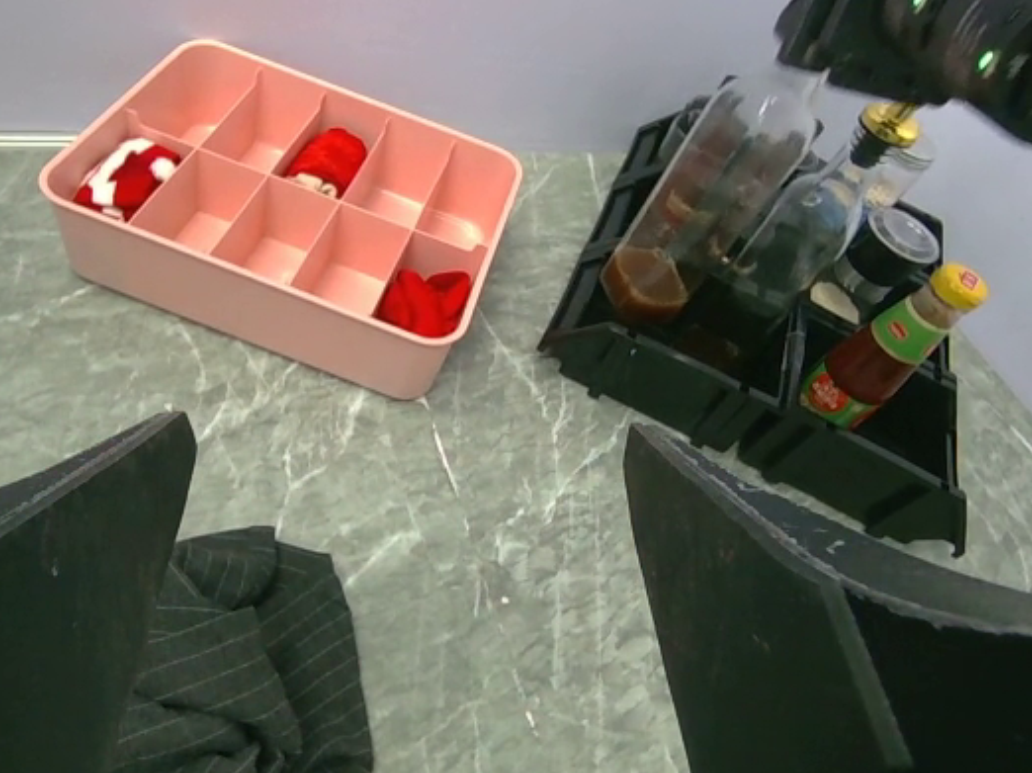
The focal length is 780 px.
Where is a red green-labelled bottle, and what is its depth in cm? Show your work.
Location: (872, 360)
Edges: (872, 321), (918, 367)
Apparent size = √((918 - 872)² + (367 - 321)²) = 65 px
Physical size ≈ 4.3 cm
Depth = focal length · physical size / apparent size = 780 · 4.3 / 65 = 51.6 cm
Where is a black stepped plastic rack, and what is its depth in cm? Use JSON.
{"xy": [886, 473], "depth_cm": 55.0}
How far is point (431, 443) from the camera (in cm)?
55.6
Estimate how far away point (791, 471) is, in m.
0.592
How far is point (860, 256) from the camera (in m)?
0.634
